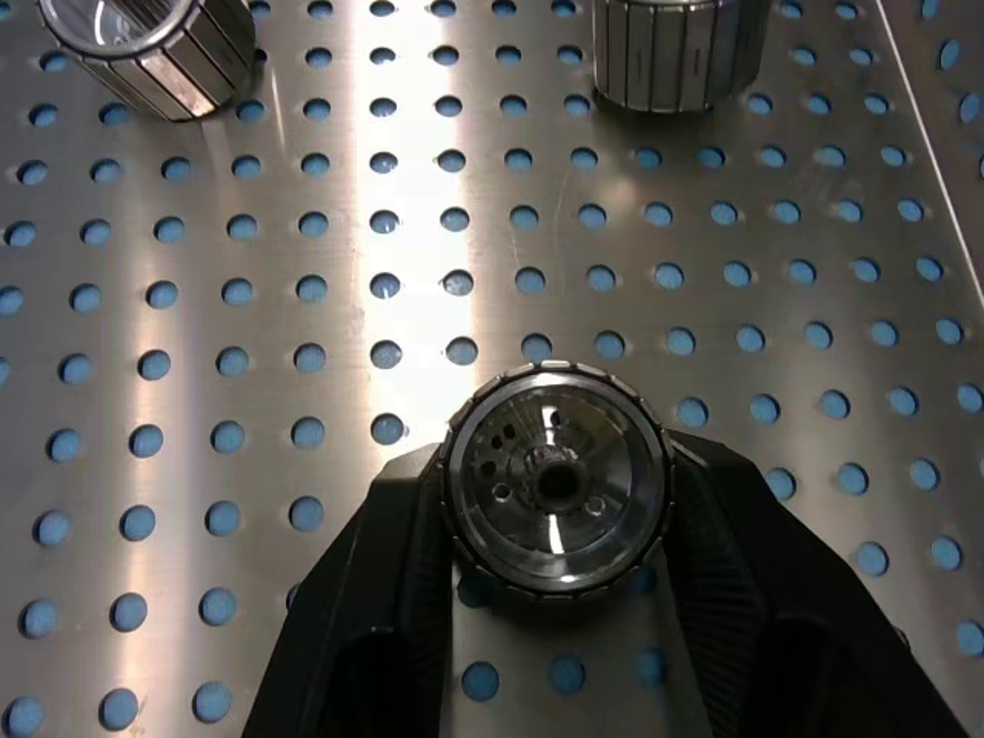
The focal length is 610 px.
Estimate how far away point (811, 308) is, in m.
0.13
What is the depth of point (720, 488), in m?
0.08
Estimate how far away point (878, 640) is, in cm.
6.1
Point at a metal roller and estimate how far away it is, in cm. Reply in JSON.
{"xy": [668, 54], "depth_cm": 12.4}
